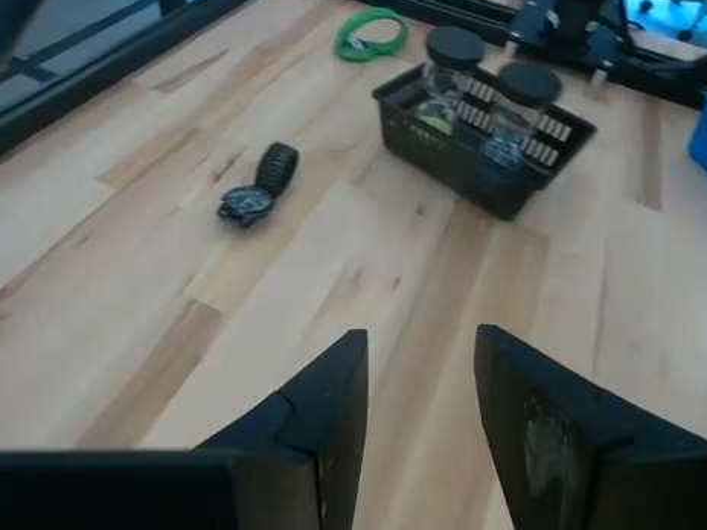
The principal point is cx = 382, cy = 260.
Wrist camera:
### In the camera frame (x right, y down, z forward), what are the coordinates of the watch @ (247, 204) if the origin is placed at the point where the gripper's fingertips meet? Use centimetres.
-10.3, -5.8, 23.4

